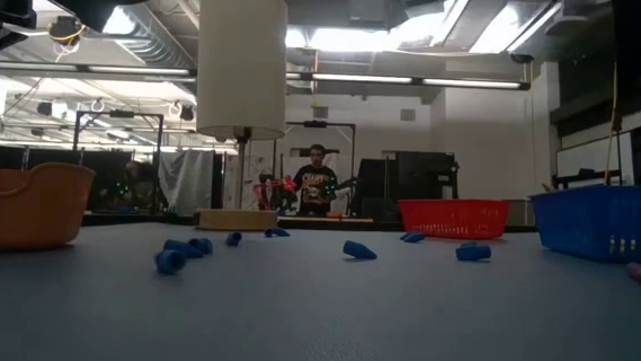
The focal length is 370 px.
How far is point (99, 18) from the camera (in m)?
0.255
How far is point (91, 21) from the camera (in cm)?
25.2
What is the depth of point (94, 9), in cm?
25.1
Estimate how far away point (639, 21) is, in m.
0.166
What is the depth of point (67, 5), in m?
0.242
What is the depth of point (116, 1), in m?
0.260
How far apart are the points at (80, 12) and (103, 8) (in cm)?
1.4
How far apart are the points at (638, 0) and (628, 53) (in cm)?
2.2
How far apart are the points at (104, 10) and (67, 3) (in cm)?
2.1
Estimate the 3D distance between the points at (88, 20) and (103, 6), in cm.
1.4
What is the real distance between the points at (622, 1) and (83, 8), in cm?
31.5
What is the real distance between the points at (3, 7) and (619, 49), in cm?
31.0
